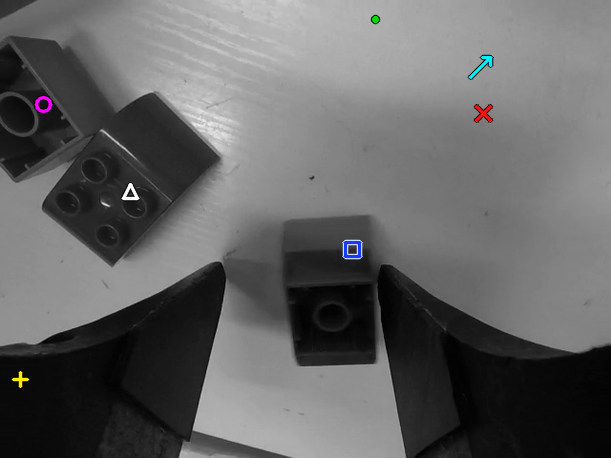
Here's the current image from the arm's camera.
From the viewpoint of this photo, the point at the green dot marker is 4.5 inches away.
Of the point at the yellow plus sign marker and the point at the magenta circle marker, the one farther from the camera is the point at the magenta circle marker.
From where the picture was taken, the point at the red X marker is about 4.9 inches away.
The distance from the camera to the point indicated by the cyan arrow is 4.6 inches.
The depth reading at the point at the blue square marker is 5.3 inches.
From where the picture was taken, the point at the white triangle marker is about 4.7 inches away.
